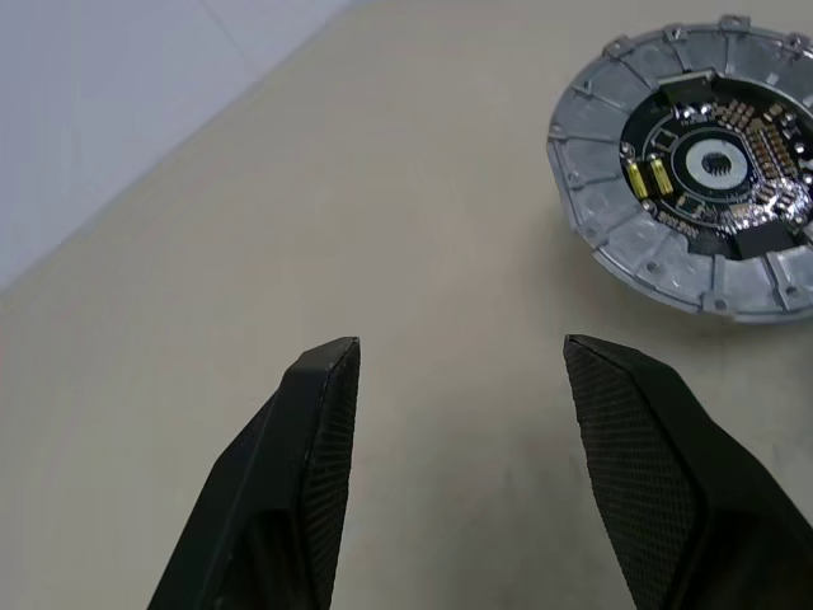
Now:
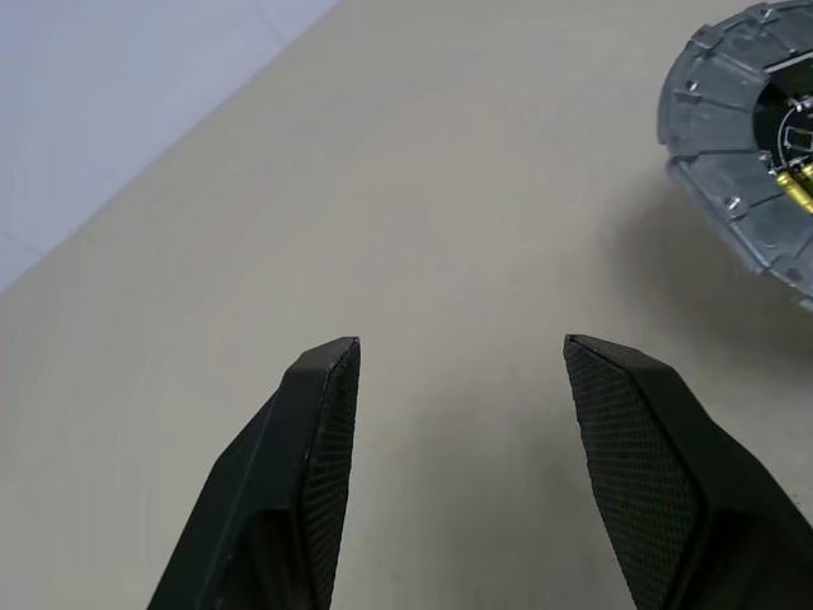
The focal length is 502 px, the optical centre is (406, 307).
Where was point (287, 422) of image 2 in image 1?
on the gripper
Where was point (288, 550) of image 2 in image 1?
on the gripper
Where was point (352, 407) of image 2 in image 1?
on the gripper
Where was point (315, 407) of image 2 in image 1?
on the gripper
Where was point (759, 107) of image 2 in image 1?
moved
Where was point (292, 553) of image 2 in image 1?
on the gripper
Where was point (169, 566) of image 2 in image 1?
on the gripper
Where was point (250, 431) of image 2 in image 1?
on the gripper
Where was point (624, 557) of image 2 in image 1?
on the gripper
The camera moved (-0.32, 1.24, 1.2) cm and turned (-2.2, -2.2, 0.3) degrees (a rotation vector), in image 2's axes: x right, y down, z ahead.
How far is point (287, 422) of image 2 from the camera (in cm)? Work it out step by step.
Same point in image 1: it moves with the camera, so can't triangulate
Depth by eye ≈ 6.8 cm
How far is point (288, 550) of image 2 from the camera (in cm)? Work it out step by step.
Same point in image 1: it moves with the camera, so can't triangulate
Depth by eye ≈ 6.1 cm
